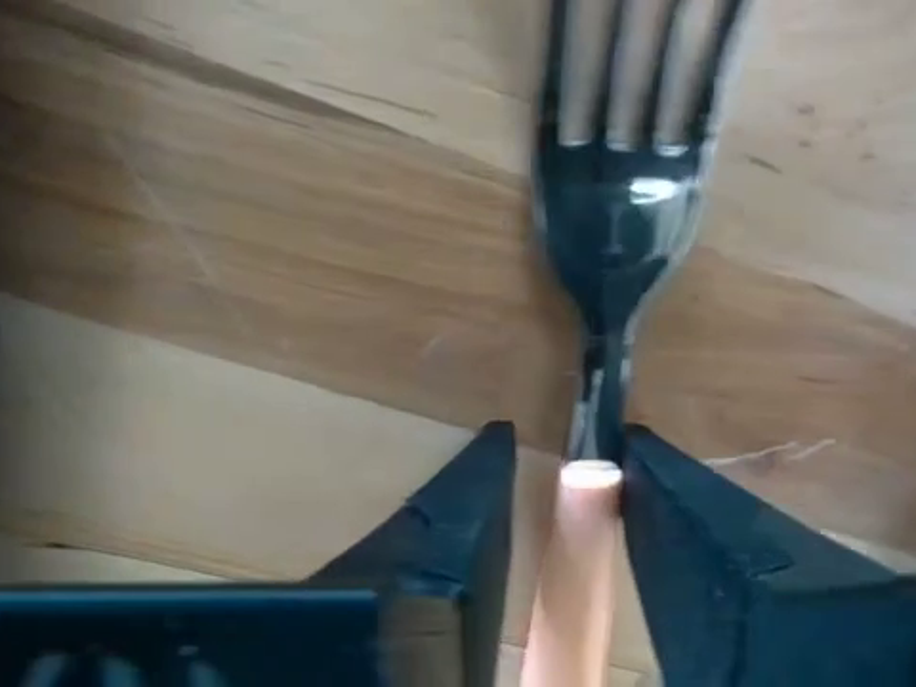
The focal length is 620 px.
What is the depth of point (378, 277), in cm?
9.0
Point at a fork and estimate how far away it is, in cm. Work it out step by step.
Pixel: (617, 187)
Endpoints: (534, 214), (695, 235)
Size in the image = √((695 − 534)² + (235 − 214)²) = 162 px
Physical size ≈ 2.3 cm
Distance from the camera = focal length × physical size / size in the image = 620 × 2.3 / 162 = 8.8 cm
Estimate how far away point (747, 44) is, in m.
0.076
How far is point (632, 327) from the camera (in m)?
0.093
